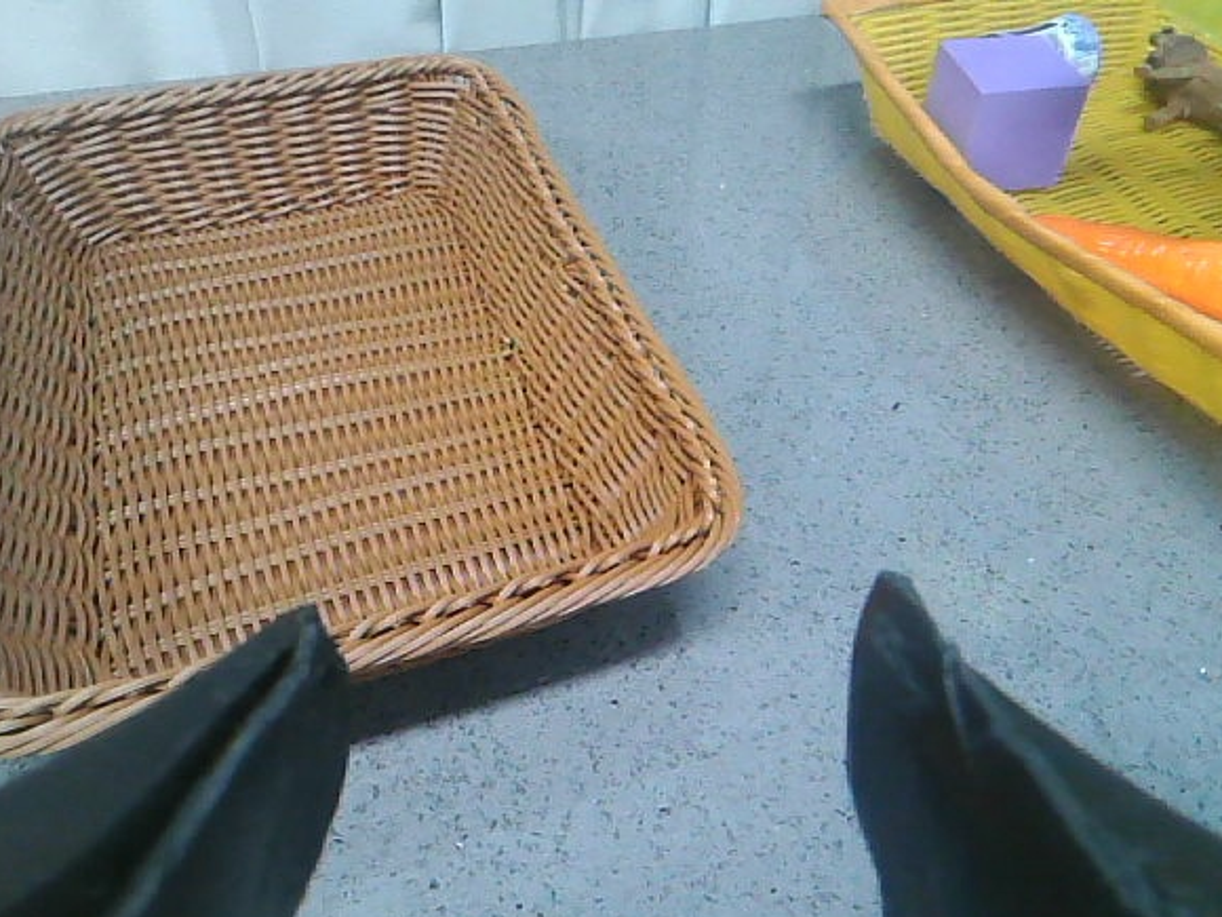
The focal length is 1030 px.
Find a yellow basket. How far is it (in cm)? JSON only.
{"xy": [1174, 180], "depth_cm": 58.2}
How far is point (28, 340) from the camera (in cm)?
40.6
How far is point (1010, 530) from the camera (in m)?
0.410
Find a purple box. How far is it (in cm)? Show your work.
Location: (1006, 95)
Edge pixels: (931, 84), (1075, 129)
Span in the image = sqrt((1075 - 931)^2 + (129 - 84)^2) = 151 px
Physical span: about 7.8 cm
Distance = focal length * physical span / span in the image = 1030 * 7.8 / 151 = 53.2 cm
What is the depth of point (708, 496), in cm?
32.5
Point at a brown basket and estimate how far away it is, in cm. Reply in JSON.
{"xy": [298, 336], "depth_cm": 45.5}
